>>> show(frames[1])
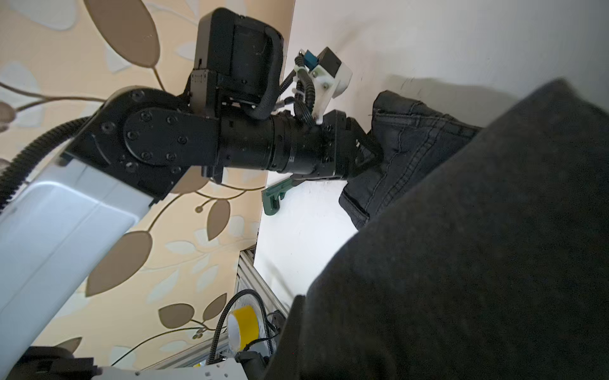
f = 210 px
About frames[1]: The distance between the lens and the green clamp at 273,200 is 47 centimetres.
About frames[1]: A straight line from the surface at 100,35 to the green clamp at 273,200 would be 40 centimetres long.
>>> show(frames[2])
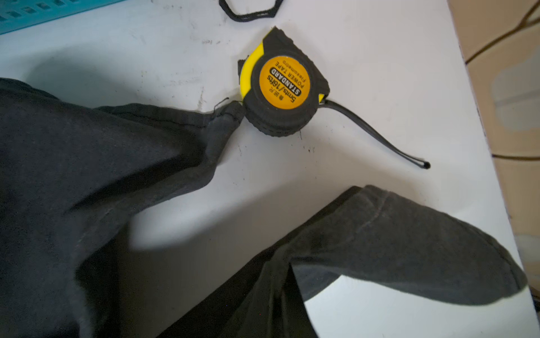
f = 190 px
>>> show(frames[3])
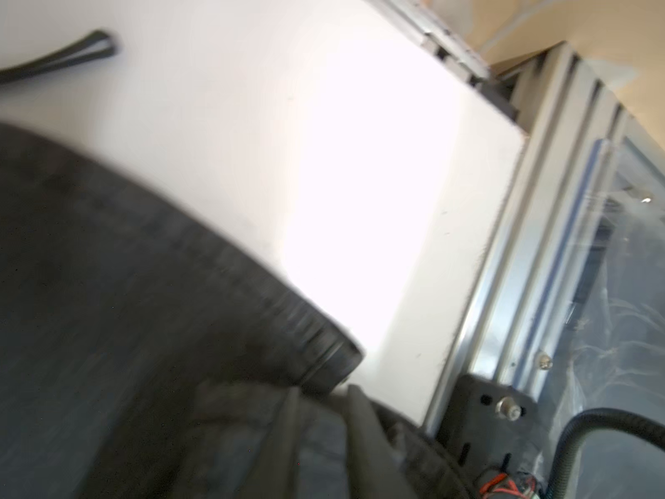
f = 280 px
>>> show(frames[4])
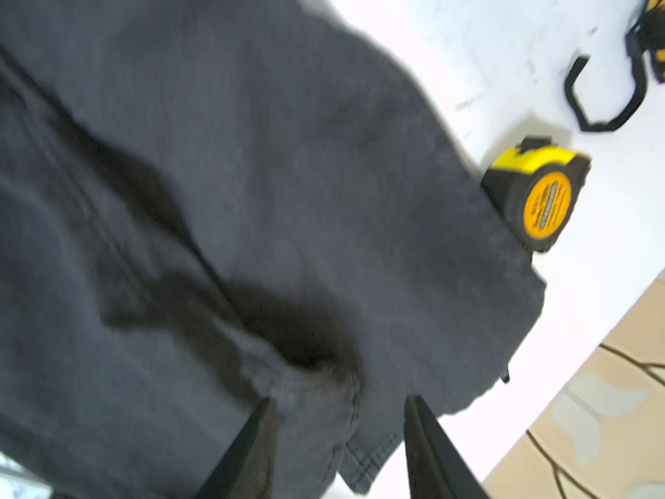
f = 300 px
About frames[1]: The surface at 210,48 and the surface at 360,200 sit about 24 centimetres from each other.
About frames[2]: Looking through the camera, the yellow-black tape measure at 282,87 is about 15 centimetres away.
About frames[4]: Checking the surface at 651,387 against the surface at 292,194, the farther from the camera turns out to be the surface at 651,387.
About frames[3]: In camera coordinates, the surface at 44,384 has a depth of 10 centimetres.
